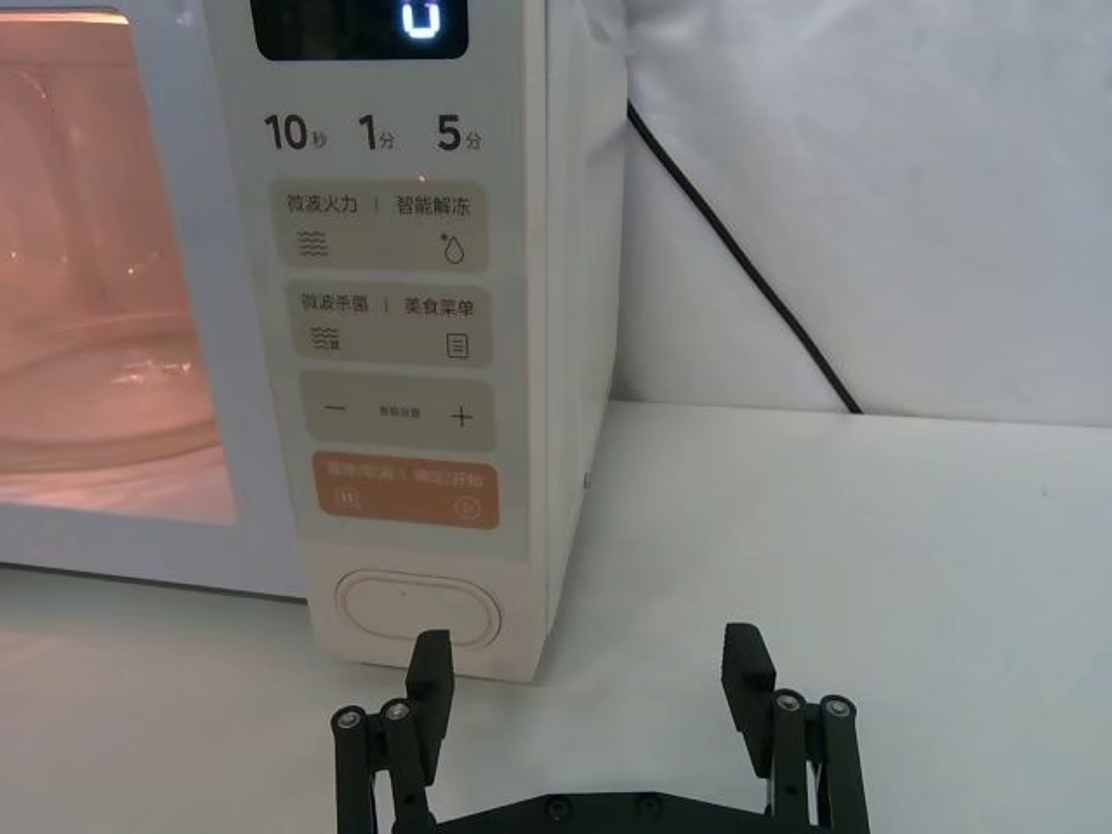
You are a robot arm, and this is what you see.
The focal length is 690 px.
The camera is 0.20 meters above the tabletop.
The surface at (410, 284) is 0.15 meters above the tabletop.
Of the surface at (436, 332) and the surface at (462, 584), the surface at (462, 584) is lower.
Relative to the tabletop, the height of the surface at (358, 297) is 0.15 meters.
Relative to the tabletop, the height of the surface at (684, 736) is 0.00 meters.
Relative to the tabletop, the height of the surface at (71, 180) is 0.15 meters.
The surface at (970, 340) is 0.06 meters above the tabletop.
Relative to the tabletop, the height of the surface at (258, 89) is 0.20 meters.
